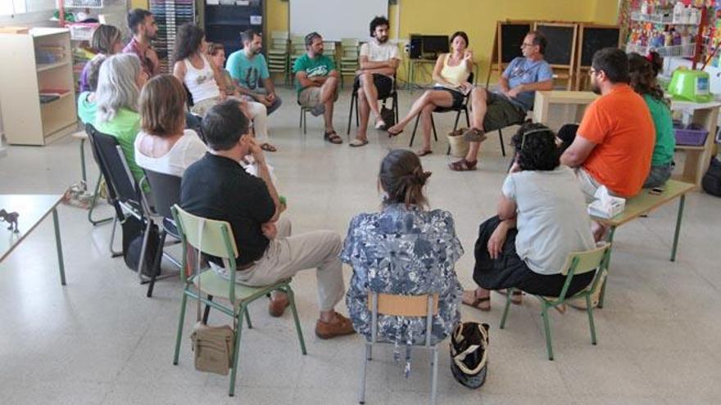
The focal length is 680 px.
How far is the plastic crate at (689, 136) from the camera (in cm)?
501.6
